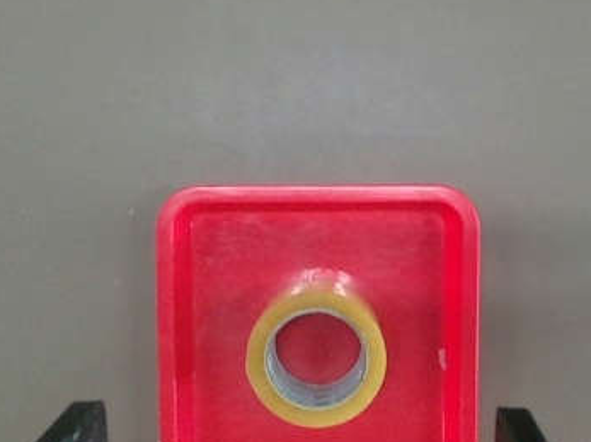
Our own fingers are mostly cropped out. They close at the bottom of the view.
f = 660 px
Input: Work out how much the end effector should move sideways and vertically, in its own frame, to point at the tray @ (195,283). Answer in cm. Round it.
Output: left: 12cm; down: 7cm
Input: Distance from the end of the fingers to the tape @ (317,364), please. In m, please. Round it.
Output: 0.42m
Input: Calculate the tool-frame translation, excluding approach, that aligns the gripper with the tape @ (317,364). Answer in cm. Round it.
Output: left: 1cm; down: 15cm
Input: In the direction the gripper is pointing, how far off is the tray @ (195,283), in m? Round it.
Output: 0.40m
